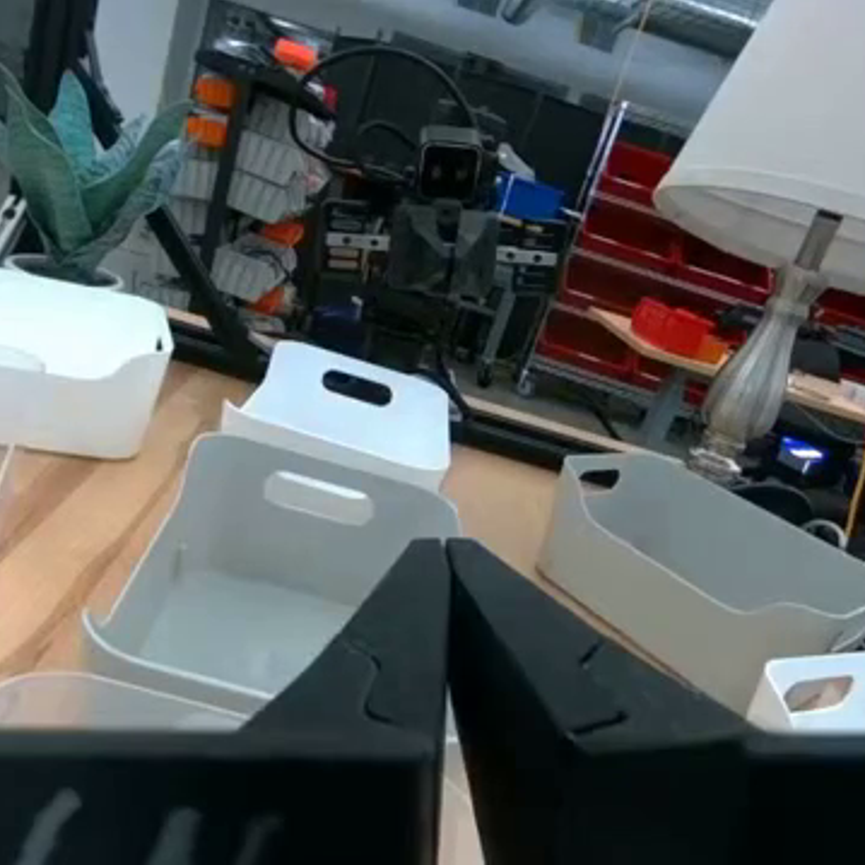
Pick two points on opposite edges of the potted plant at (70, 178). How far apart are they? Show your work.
Real size ≈ 11.6 cm
Edge pixels: (8, 169), (168, 192)
Size in pixels = √((168 − 8)² + (192 − 169)²) = 162 px
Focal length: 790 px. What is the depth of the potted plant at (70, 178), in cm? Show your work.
Depth = focal length × real size ÷ size in pixels = 790 × 11.6 ÷ 162 = 56.6 cm
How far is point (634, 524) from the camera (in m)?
0.598
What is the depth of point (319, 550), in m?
0.421
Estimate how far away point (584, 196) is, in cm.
374.8
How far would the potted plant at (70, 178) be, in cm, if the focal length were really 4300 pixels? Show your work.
Depth = focal length × real size ÷ size in pixels = 4300 × 11.6 ÷ 162 = 307.9 cm
